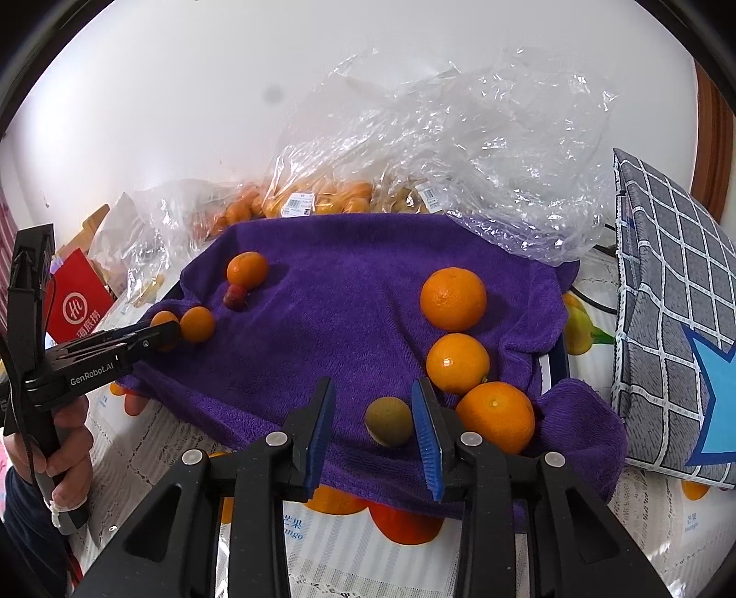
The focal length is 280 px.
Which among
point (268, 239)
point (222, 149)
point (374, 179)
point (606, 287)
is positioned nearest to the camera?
point (606, 287)

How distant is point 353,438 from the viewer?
0.142 meters

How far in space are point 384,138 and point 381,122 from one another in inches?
0.93

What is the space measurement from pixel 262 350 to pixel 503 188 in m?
0.249

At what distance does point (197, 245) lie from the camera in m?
0.343

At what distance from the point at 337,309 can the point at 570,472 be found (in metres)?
0.188

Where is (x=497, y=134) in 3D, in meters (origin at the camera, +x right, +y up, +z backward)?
(0.117, 0.168, -0.209)

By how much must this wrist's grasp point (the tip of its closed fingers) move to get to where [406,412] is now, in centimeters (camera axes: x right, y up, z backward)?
(1.5, -1.2, -0.3)

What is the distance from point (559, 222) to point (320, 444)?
22.6 cm

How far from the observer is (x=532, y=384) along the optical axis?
135mm

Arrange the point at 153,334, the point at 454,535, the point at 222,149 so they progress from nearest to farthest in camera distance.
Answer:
the point at 454,535, the point at 153,334, the point at 222,149

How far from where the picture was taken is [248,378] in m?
0.183

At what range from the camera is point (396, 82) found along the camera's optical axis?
28.9cm

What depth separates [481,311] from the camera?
16.6 centimetres

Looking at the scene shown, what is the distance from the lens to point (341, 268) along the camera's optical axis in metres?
0.256

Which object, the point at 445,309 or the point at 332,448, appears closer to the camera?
the point at 332,448

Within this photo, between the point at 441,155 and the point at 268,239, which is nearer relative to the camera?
the point at 441,155

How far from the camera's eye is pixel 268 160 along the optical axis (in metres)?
0.422

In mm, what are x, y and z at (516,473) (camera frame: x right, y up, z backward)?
(42, -47, -65)

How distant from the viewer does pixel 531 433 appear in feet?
0.342

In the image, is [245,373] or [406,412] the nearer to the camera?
[406,412]

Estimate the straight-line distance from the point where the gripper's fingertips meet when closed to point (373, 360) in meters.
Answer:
0.050

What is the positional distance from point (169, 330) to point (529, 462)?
0.237m

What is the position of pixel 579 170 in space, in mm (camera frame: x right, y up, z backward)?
(169, 116, -163)

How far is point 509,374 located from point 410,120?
29.6 cm

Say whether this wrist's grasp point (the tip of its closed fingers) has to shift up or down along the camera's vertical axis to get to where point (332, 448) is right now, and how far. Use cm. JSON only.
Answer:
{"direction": "down", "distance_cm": 2.1}

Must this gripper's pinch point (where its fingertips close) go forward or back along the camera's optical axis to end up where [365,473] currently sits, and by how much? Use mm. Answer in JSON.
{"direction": "back", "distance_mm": 25}
